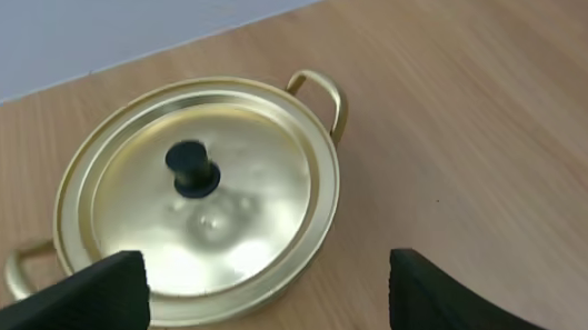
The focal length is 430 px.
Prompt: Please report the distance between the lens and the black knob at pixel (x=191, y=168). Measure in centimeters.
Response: Roughly 23.2 cm.

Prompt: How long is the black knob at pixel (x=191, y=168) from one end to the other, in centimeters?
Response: Roughly 3.3 cm.

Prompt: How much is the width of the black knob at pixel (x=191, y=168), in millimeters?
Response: Looks like 22 mm.

